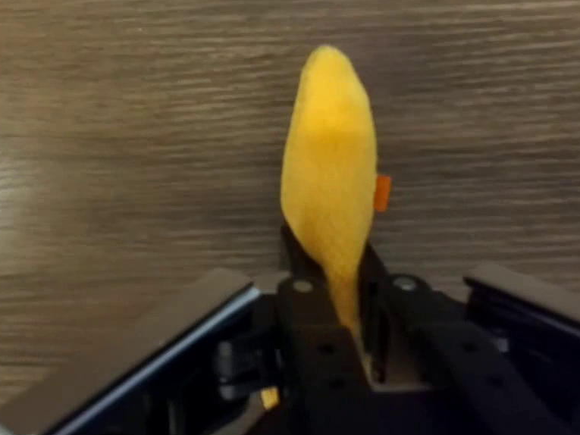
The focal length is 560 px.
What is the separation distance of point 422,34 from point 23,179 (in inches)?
5.72

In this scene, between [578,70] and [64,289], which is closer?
[578,70]

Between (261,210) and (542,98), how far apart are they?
95 mm

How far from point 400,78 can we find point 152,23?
8.1cm

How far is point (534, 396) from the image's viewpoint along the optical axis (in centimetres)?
9.1

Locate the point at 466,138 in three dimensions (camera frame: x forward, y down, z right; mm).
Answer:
(183, -25, 56)

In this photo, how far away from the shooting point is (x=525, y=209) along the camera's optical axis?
19.0 cm

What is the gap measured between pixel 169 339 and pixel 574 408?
78 millimetres

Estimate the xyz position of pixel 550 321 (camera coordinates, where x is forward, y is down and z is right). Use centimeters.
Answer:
(11.7, 2.1, 5.1)

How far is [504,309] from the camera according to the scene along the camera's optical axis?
0.123 meters

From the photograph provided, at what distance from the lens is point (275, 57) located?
17.7 cm

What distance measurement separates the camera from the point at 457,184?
0.188m

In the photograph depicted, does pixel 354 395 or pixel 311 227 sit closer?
pixel 354 395

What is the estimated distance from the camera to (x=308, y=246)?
154 mm

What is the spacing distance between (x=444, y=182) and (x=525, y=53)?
0.148 ft

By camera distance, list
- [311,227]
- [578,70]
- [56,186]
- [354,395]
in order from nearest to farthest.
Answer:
[354,395] → [311,227] → [578,70] → [56,186]

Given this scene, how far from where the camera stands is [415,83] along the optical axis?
17.8 cm

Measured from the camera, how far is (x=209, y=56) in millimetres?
177

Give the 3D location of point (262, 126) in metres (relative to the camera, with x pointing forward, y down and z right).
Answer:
(0.184, -0.031, -0.009)

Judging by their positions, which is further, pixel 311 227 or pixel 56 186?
pixel 56 186

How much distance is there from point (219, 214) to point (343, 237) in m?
0.061

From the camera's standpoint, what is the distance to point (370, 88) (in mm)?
179

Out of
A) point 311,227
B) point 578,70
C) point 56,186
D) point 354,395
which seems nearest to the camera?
point 354,395
